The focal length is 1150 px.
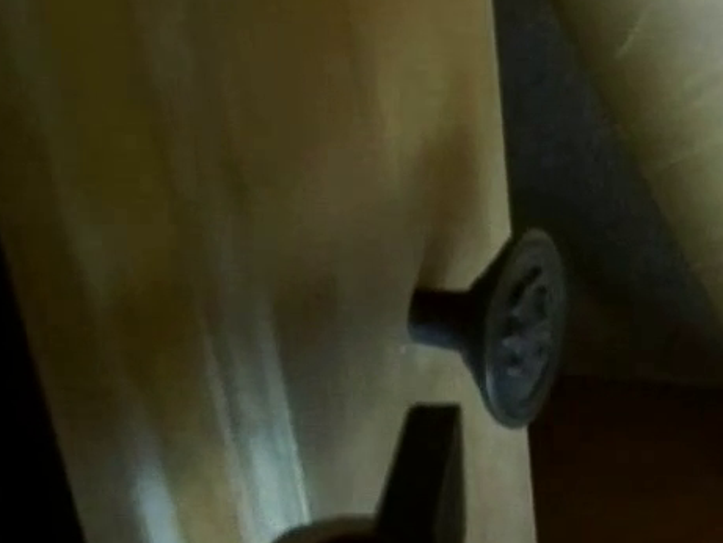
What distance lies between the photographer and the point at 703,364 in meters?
0.892

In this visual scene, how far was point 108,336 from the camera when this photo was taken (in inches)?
5.48

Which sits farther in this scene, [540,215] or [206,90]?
[540,215]

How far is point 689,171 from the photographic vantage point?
417 millimetres

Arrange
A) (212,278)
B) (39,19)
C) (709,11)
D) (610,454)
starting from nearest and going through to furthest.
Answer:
(39,19)
(212,278)
(709,11)
(610,454)

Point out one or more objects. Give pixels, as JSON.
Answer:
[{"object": "round dark knob", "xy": [521, 333]}]

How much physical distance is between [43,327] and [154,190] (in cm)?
1.9

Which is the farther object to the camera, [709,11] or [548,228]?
[548,228]

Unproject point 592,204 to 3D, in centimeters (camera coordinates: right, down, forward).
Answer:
(17.9, -5.2, 88.2)

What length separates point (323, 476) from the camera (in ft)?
0.554

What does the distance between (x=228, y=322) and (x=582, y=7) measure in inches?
11.88

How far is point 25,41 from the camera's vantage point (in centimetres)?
12.6

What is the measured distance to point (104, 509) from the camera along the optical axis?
0.475 feet

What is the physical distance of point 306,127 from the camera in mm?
158

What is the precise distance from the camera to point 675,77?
1.326 ft

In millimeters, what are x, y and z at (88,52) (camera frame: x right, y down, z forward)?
(-28, -23, 129)

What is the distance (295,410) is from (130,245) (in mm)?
37

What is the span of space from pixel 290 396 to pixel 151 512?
0.080 ft
